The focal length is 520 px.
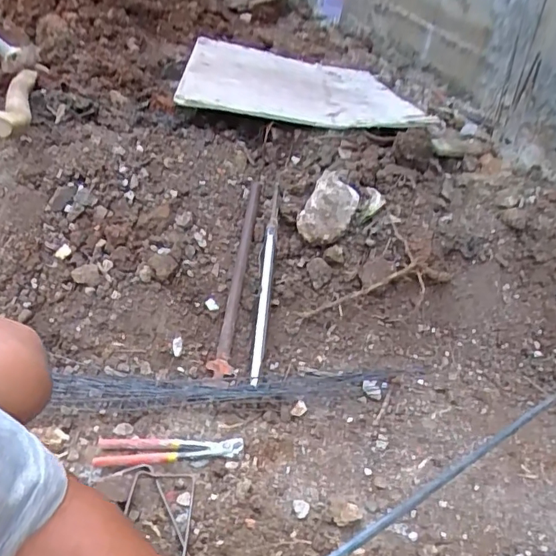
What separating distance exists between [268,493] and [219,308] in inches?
14.03

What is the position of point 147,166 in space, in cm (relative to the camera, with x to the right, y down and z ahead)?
(-26.2, -22.3, 104.5)

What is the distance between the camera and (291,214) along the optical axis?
1068mm

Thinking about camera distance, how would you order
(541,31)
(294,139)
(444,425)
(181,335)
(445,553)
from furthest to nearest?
(541,31) → (294,139) → (181,335) → (444,425) → (445,553)

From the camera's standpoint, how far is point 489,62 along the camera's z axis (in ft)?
6.96

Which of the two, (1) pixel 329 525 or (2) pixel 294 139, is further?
(2) pixel 294 139

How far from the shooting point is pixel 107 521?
304 millimetres

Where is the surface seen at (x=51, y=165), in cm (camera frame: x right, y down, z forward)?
(-43.5, -21.6, 100.5)

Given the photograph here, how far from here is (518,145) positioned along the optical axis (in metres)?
2.06

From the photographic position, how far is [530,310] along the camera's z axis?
40.89 inches

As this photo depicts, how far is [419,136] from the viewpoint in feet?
3.58

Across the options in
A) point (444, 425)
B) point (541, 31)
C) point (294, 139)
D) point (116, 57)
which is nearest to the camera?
point (444, 425)

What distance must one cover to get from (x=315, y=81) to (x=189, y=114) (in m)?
0.49

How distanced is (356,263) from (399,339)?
16.8 centimetres

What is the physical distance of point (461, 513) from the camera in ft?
2.40

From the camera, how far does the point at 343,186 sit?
1.07m

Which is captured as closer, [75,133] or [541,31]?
[75,133]

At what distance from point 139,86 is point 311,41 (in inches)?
50.04

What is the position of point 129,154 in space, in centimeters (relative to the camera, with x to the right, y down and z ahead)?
(-30.4, -25.4, 107.3)

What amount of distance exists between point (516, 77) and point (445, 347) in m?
1.54

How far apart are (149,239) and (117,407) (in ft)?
1.07

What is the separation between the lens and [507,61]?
2.07 metres

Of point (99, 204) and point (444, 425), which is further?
point (99, 204)
